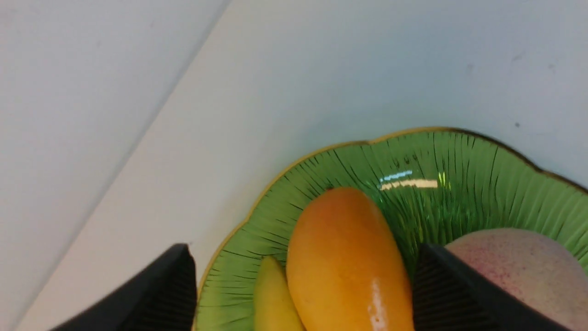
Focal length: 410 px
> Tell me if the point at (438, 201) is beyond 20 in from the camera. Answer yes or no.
No.
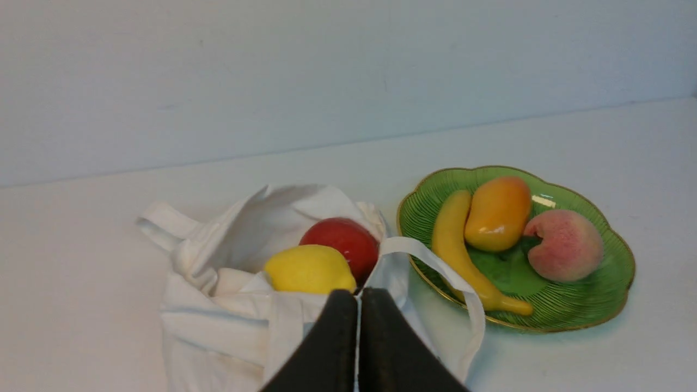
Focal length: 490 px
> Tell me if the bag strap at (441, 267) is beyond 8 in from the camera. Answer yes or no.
Yes.
